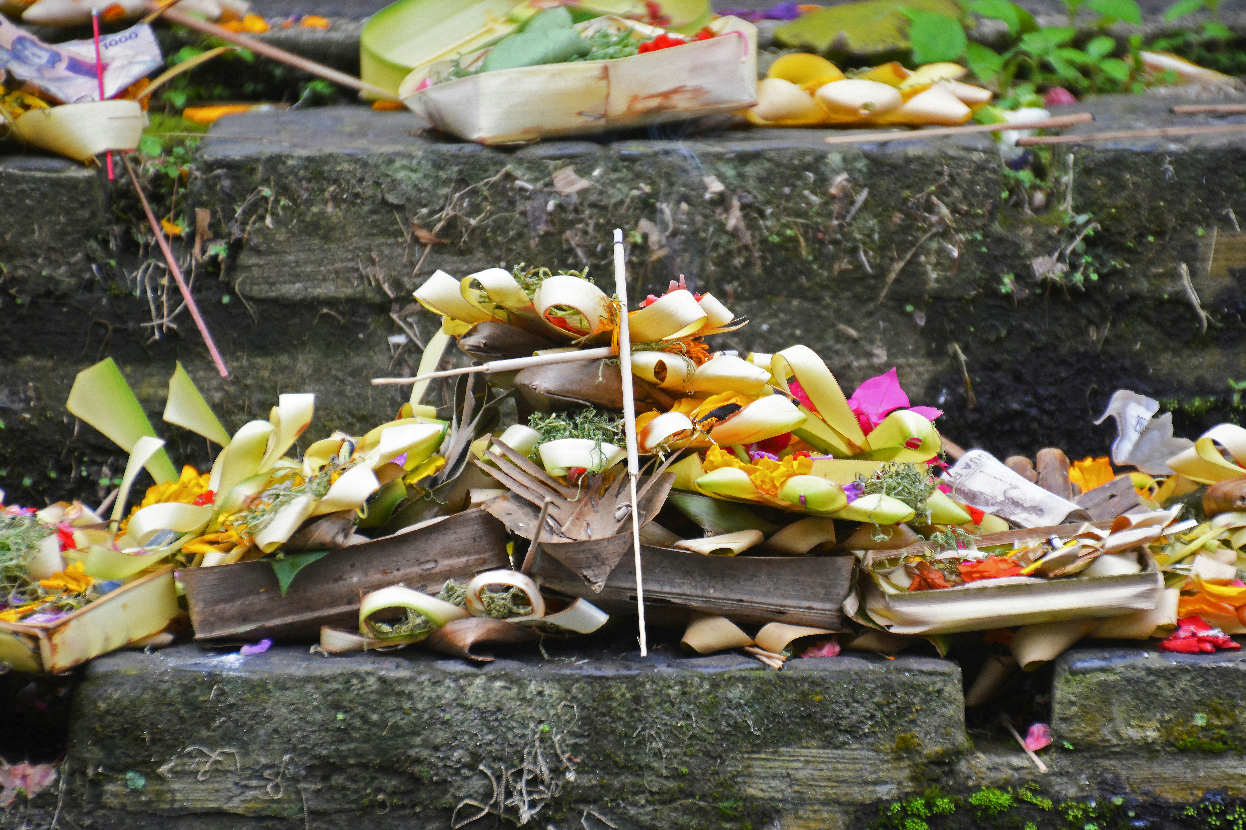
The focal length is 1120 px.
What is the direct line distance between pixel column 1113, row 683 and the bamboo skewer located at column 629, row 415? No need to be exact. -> They're about 25 cm apart.
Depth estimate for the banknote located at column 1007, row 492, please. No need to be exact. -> 57 cm, roughly.
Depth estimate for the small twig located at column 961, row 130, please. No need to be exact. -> Roughly 69 cm.
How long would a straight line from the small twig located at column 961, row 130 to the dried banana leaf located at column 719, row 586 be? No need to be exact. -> About 36 cm.
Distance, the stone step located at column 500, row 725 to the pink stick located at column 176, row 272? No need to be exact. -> That's roughly 36 cm.
